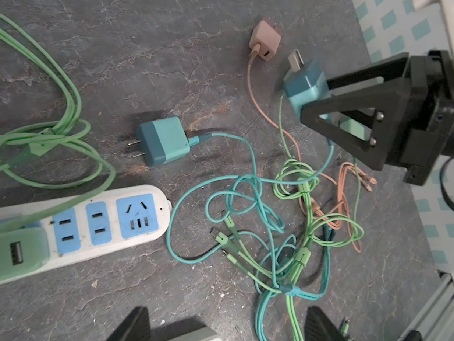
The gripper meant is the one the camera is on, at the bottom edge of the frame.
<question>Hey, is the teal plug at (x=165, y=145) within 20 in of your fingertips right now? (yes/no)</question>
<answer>yes</answer>
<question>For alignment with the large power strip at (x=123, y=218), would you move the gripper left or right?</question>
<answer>left</answer>
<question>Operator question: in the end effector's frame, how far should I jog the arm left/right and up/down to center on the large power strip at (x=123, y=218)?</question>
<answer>left 9.0 cm, then down 4.2 cm</answer>
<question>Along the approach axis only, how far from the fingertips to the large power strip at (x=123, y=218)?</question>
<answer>roughly 12.6 cm</answer>
